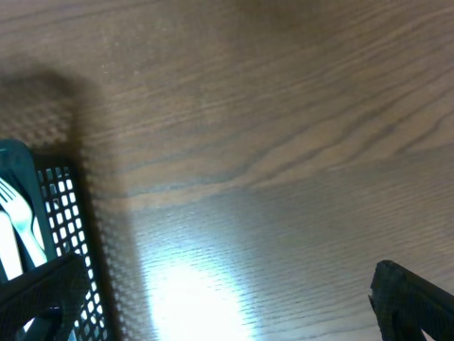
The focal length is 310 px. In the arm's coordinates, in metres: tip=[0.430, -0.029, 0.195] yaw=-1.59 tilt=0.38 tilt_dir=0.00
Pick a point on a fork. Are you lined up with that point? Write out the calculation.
Fork: at (14, 204)
Spot straight below the gripper: (229, 194)
Gap right in the picture ≈ -0.208 m
Gap up in the picture ≈ -0.011 m
Picture right, in the arm's axes = (cos(yaw), sin(yaw)) = (cos(-1.59), sin(-1.59)) = (-0.019, -1.000)
Picture up, in the arm's axes = (-sin(yaw), cos(yaw)) = (1.000, -0.019)
Move = gap right · picture right + gap up · picture up = -0.208 · (-0.019, -1.000) + (-0.011) · (1.000, -0.019) = (-0.007, 0.208) m
Target = tip + move = (0.430, -0.029) + (-0.007, 0.208) = (0.423, 0.179) m
Length of the move = √((-0.007)² + 0.208²) = 0.208 m
Lined up (within 0.02 m)? 0.208 ≥ 0.02, so no
